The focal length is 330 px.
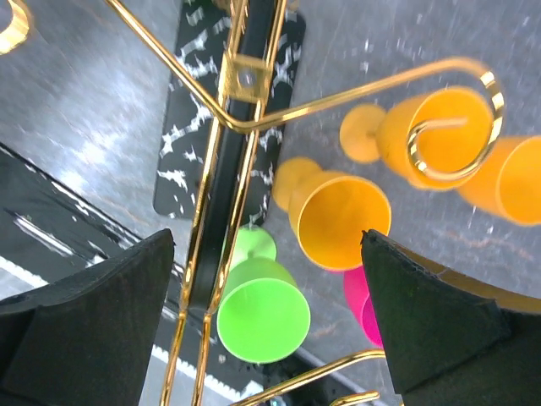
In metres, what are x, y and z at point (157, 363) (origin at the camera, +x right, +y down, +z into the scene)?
(-0.161, 0.227, 0.467)

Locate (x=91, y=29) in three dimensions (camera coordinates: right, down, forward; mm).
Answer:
(-198, -194, 362)

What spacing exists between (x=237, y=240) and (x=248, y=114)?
0.31 meters

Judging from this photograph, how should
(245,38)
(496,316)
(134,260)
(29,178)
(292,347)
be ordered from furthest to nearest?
(29,178)
(292,347)
(245,38)
(134,260)
(496,316)

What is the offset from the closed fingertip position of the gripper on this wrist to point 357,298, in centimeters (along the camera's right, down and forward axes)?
(8.5, 7.3, 16.7)

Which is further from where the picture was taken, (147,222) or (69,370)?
(147,222)

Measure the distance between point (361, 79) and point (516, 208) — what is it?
0.23m

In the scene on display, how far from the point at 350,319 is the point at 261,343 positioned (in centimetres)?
22.6

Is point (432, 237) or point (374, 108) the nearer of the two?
point (374, 108)

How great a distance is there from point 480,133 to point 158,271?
0.965 feet

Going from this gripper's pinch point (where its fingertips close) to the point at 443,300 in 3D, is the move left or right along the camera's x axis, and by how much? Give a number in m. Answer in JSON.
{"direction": "right", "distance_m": 0.045}

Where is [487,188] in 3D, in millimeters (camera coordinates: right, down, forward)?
(205, -15, 309)

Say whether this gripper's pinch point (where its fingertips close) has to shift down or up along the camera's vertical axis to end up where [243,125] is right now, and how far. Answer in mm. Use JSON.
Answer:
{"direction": "up", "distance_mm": 49}

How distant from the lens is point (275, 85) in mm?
385

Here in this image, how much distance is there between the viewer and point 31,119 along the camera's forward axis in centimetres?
37.4

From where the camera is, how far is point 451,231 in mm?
489

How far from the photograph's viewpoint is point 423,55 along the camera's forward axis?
0.42m

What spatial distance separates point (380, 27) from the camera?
16.00 inches

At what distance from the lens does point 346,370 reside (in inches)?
20.44

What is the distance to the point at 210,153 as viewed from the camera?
0.472 ft

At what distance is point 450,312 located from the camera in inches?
3.09

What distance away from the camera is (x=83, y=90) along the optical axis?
37.5cm

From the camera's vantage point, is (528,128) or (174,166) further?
(528,128)

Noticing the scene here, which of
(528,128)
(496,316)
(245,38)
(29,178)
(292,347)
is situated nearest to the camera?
(496,316)

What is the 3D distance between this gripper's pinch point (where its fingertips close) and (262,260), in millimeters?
188

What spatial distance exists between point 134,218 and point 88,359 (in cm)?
36.0

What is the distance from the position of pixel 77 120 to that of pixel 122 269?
0.35m
